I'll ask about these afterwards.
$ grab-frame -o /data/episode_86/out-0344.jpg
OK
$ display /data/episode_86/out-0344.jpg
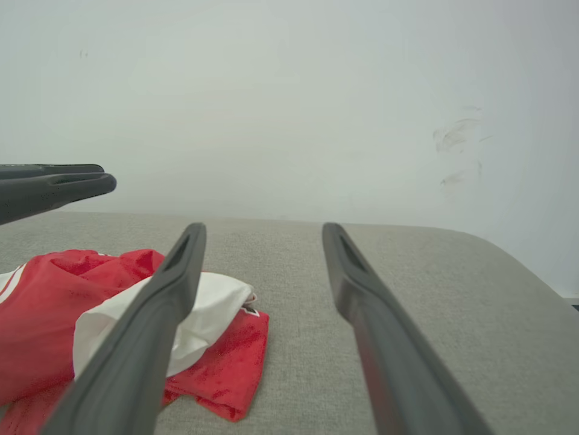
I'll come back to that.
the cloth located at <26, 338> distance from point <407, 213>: 66.6 centimeters
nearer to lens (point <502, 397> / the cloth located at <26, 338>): the cloth located at <26, 338>
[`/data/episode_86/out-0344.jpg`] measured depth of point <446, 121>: 58.9 centimeters
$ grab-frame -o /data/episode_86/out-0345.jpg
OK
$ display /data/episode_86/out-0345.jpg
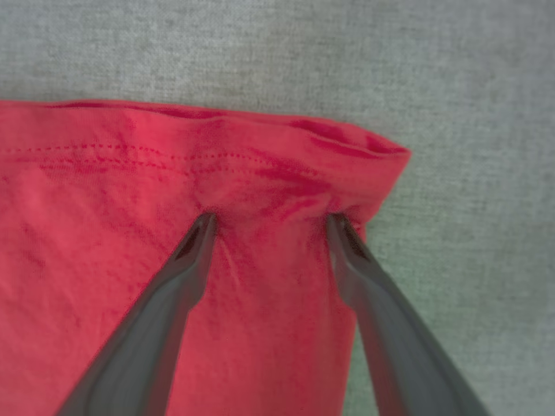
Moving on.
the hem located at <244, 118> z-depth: 9.3 centimeters
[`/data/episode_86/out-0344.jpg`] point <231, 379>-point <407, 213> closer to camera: point <231, 379>
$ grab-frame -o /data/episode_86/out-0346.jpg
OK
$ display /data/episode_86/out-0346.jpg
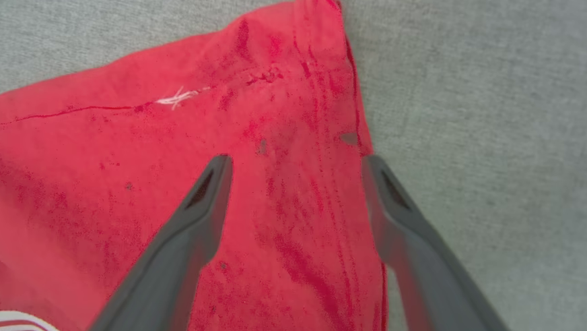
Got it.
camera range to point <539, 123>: 13.6 centimeters
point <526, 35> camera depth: 12.9 centimeters
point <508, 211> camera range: 14.6 centimeters
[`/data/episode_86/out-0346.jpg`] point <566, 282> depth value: 15.2 centimeters
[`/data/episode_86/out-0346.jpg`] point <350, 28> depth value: 13.5 centimeters
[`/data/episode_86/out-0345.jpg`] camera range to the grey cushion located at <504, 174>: 9.5 centimeters
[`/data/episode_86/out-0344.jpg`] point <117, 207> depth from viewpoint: 65.7 centimeters
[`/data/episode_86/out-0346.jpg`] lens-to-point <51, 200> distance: 16.6 centimeters
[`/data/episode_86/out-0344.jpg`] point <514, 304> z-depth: 33.1 centimeters
